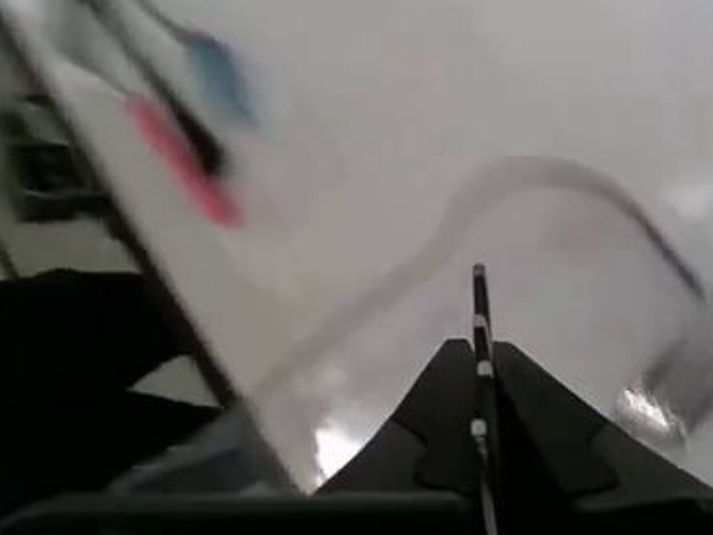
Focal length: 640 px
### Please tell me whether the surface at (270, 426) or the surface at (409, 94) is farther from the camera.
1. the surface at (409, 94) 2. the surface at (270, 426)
2.

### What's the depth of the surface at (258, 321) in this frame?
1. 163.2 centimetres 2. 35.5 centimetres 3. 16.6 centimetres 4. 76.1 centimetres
2.

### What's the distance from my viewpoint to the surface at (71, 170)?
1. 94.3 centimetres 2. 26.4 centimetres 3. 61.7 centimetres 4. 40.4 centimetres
4.

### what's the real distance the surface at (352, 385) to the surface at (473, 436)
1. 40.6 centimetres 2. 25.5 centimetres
2.

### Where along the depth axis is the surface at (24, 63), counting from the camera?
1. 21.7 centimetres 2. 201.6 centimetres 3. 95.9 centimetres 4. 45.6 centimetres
4.

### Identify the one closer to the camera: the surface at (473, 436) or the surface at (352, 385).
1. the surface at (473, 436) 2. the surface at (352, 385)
1.

